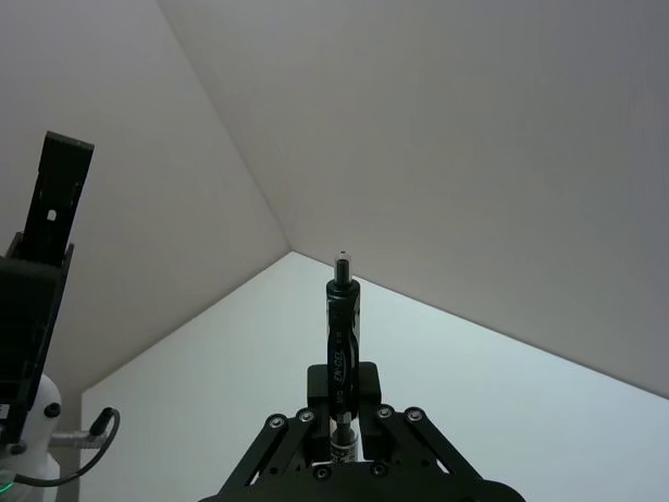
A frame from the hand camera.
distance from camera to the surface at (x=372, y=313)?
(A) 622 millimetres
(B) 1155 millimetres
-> A
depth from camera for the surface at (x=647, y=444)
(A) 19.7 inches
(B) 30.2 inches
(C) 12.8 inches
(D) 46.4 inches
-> C
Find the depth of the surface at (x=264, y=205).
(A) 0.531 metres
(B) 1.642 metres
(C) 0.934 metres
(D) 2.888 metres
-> C
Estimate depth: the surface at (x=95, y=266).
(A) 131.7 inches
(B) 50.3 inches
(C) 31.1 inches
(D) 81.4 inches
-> C
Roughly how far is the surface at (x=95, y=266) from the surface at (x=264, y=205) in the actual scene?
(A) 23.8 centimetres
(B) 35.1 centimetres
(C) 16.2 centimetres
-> B
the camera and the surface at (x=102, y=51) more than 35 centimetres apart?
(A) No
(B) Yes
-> B
